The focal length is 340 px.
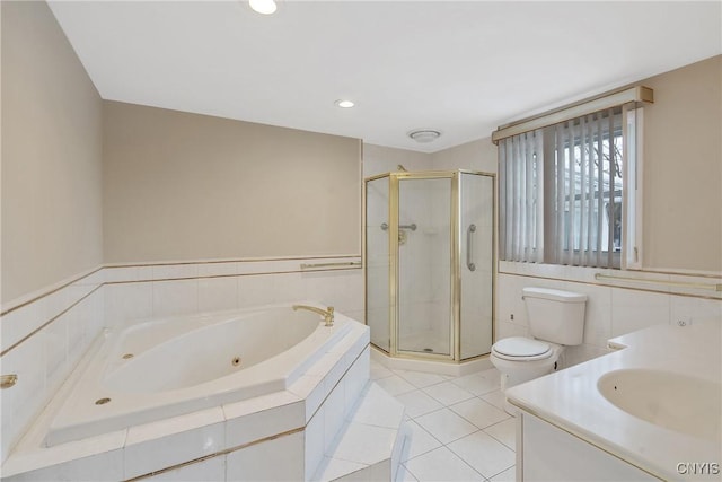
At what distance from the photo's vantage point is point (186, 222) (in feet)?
8.41

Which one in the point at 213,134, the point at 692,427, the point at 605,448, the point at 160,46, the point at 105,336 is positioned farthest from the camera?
the point at 213,134

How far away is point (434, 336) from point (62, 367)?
8.61 ft

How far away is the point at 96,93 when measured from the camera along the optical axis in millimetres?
2162

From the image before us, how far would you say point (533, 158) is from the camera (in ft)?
8.70

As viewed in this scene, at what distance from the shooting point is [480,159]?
3.28 meters

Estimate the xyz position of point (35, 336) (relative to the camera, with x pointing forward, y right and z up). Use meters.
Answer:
(1.22, -1.17, -0.34)

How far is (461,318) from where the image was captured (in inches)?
118

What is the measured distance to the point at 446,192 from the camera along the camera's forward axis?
304 centimetres

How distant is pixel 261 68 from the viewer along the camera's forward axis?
1911 mm

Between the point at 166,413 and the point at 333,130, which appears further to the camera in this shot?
the point at 333,130

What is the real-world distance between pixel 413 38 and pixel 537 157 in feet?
4.98

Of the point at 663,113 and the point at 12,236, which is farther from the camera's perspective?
the point at 663,113

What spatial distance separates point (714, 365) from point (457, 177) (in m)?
2.07

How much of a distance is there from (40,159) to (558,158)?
9.57ft

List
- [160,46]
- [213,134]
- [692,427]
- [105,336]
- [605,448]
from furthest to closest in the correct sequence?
[213,134]
[105,336]
[160,46]
[692,427]
[605,448]

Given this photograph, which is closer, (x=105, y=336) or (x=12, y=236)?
(x=12, y=236)

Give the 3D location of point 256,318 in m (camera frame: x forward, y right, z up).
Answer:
(2.57, -0.79, -0.59)

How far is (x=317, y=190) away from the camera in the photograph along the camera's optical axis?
3.12 metres

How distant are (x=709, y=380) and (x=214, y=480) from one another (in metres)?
1.66

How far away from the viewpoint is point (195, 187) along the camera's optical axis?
2.59 metres

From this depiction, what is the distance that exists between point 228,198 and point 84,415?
182 cm

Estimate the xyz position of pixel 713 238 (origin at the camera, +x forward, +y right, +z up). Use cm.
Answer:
(175, 183, 1)
